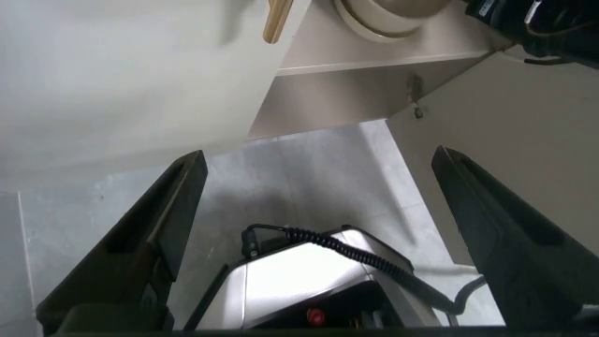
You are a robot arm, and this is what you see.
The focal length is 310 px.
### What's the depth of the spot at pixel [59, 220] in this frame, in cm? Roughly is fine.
61cm

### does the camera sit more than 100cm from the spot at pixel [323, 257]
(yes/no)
No

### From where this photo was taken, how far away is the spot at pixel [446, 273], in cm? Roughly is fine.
94cm

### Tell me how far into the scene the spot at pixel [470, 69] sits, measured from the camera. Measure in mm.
564mm

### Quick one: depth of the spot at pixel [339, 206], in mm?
839mm

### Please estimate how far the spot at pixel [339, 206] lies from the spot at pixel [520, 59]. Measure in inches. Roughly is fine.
20in

